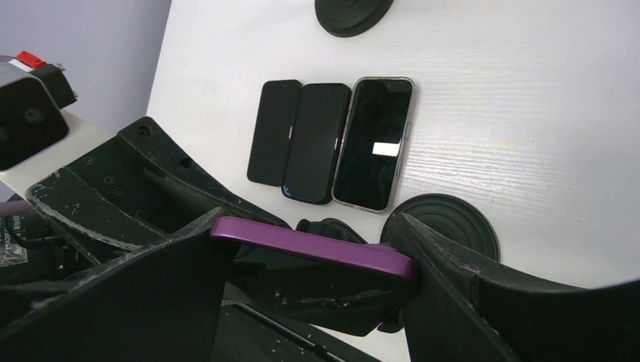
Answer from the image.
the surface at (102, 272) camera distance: 7.0 cm
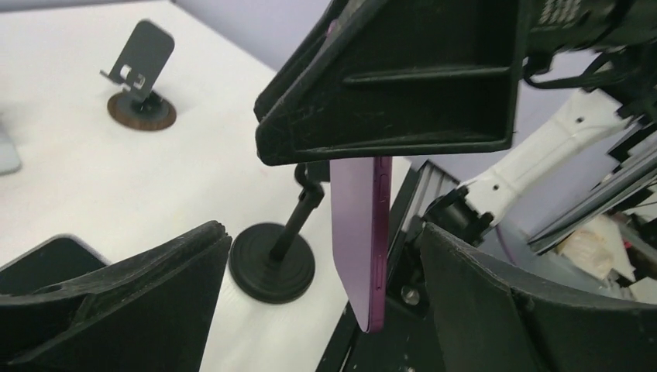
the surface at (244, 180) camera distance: 51.5 cm
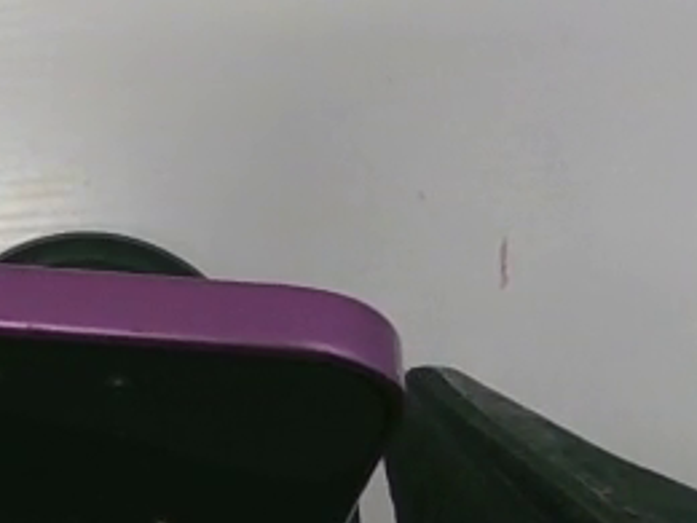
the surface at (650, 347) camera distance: 41.4 cm
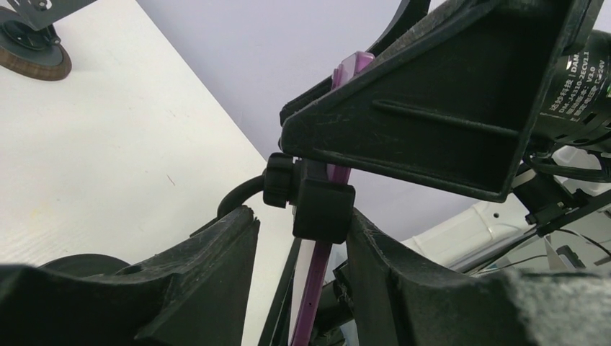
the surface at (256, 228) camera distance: 14.6 cm
